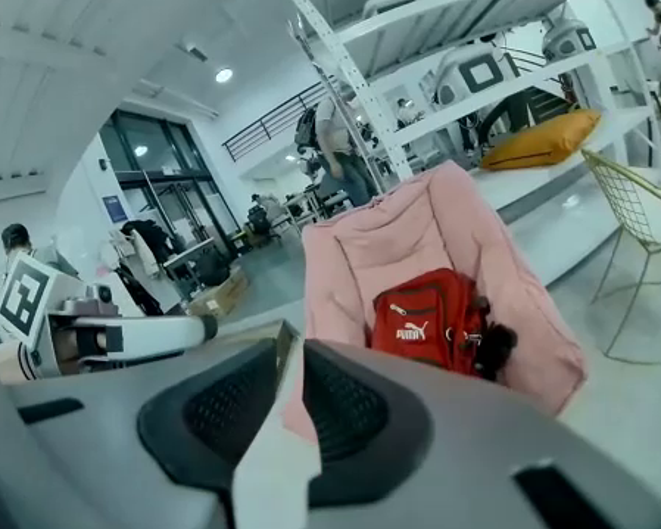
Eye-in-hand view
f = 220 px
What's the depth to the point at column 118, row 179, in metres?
approx. 2.64 metres
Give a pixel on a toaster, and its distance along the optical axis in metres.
I can't see the toaster here.
